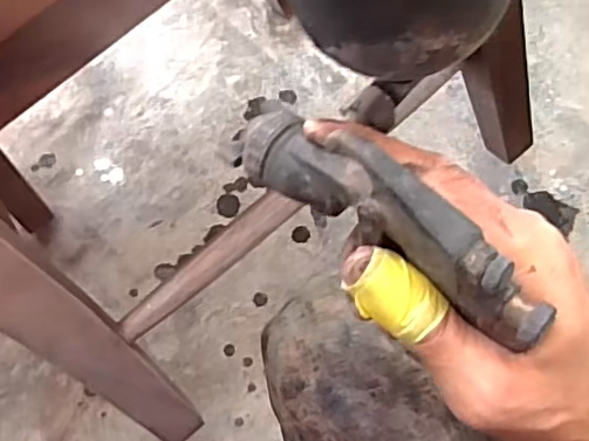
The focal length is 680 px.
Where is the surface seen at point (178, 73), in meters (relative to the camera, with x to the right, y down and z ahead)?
(-0.165, -0.212, 0.997)

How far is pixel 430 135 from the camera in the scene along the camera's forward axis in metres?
0.923

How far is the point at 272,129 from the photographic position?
253 millimetres

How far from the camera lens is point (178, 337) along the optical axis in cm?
86.6

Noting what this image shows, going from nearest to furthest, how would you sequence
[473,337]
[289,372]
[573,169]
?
[473,337] < [289,372] < [573,169]

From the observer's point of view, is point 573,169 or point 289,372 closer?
point 289,372

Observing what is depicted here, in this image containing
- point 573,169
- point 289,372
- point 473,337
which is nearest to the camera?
point 473,337

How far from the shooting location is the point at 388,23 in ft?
0.644

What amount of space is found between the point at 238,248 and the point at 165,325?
36.0 cm

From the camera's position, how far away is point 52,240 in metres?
0.925

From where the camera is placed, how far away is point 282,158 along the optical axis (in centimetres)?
24.8

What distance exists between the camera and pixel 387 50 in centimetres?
20.6

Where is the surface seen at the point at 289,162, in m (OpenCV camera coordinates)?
(-0.001, -0.021, 0.247)

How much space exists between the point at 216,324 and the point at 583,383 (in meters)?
0.677

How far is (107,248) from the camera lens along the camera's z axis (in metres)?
0.913

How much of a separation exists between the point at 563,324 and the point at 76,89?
0.898 meters

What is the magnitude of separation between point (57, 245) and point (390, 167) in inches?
31.40

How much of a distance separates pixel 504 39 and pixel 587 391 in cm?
42.4

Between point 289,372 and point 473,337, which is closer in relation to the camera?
point 473,337

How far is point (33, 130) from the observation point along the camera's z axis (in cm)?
98.0

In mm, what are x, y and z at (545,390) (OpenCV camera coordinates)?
(86, 58, 225)

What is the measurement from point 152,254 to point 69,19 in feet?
1.860

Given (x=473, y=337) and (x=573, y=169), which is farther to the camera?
(x=573, y=169)
